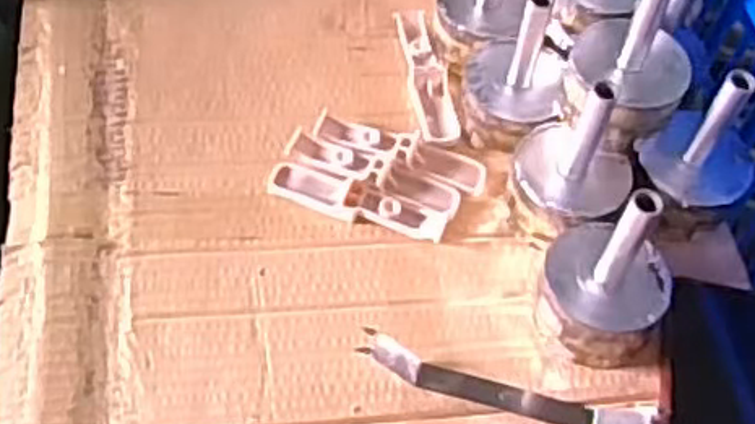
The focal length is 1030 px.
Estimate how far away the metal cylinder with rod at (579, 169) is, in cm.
54.0
